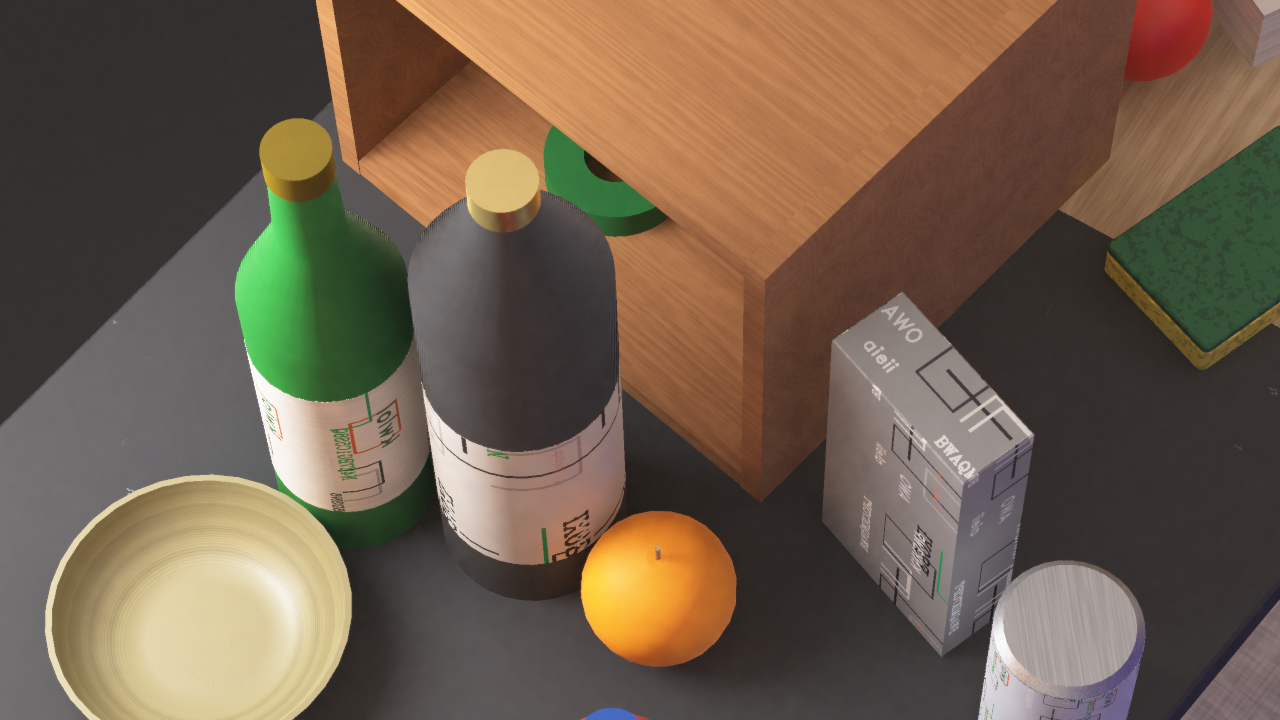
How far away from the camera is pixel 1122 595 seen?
5.422 feet

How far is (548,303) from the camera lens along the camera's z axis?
1573mm

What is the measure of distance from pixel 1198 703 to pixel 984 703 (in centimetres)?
99.0

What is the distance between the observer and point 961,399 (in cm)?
163.3

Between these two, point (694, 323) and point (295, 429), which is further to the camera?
point (694, 323)

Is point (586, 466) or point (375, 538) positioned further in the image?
point (375, 538)

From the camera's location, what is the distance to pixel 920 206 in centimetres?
172.0

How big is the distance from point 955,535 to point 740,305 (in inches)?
9.24

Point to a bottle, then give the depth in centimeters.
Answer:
[333, 350], 163.8 centimeters

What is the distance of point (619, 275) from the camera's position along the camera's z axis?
1859 millimetres

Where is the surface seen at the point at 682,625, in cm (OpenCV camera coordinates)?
(1.9, 12.1, 172.5)

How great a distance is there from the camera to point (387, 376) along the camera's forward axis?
1676mm

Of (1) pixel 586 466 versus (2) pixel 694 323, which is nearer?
(1) pixel 586 466

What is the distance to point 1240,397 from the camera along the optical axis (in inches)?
72.24

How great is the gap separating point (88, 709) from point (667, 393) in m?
0.316

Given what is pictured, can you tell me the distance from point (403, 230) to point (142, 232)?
46.6cm

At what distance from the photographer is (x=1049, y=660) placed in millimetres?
1639

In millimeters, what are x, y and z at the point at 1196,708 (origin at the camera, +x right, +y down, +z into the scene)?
(391, 245, 2666)
